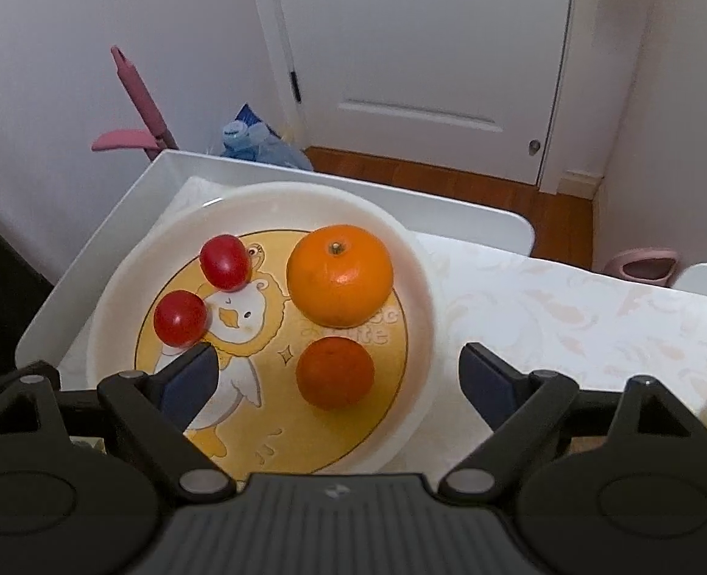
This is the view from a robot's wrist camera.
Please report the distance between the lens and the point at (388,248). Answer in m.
About 0.260 m

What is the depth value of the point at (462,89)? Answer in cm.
About 110.3 cm

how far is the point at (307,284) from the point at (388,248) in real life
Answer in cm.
About 5.6 cm

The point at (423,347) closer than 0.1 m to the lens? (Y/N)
N

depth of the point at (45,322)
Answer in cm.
About 24.3 cm

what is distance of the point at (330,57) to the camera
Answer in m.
About 1.148 m

